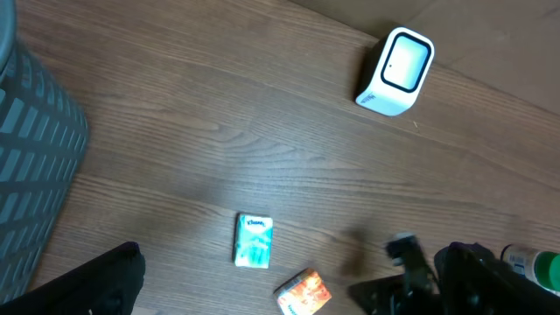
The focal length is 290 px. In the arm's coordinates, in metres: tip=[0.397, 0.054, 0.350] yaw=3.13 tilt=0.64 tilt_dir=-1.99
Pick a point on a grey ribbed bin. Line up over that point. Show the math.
Grey ribbed bin: at (44, 123)
Spot straight below the gripper: (214, 207)
Error right in the picture: about -0.159 m
Error up in the picture: about 0.080 m
Picture right, in the arm's axes = (cos(yaw), sin(yaw)) = (cos(3.13), sin(3.13)) = (-1.000, 0.012)
Picture up, in the arm's axes = (-sin(yaw), cos(yaw)) = (-0.012, -1.000)
Move = error right * picture right + error up * picture up = -0.159 * (-1.000, 0.012) + 0.080 * (-0.012, -1.000) = (0.158, -0.082) m
Target = tip + move = (0.397, 0.054) + (0.158, -0.082) = (0.555, -0.028) m
Length of the move = sqrt(0.158^2 + (-0.082)^2) = 0.178 m
Lined up already (within 0.02 m)? 0.178 >= 0.02, so no
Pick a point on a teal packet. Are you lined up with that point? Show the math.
Teal packet: at (254, 236)
Spot straight below the gripper: (214, 207)
Error right in the picture: about 0.056 m
Error up in the picture: about -0.042 m
Picture right, in the arm's axes = (cos(yaw), sin(yaw)) = (cos(3.13), sin(3.13)) = (-1.000, 0.012)
Picture up, in the arm's axes = (-sin(yaw), cos(yaw)) = (-0.012, -1.000)
Move = error right * picture right + error up * picture up = 0.056 * (-1.000, 0.012) + (-0.042) * (-0.012, -1.000) = (-0.055, 0.043) m
Target = tip + move = (0.397, 0.054) + (-0.055, 0.043) = (0.342, 0.097) m
Length of the move = sqrt((-0.055)^2 + 0.043^2) = 0.070 m
Lined up (within 0.02 m)? 0.070 >= 0.02, so no
